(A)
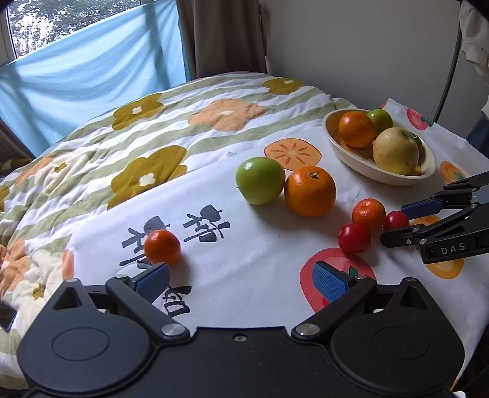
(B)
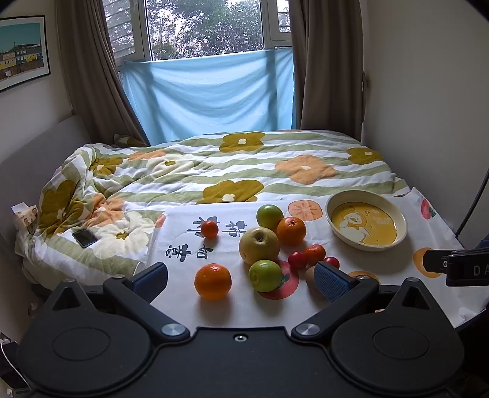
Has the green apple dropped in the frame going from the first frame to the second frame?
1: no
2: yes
2
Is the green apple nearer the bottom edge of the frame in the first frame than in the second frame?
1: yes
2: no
2
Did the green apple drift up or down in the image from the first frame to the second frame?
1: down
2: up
1
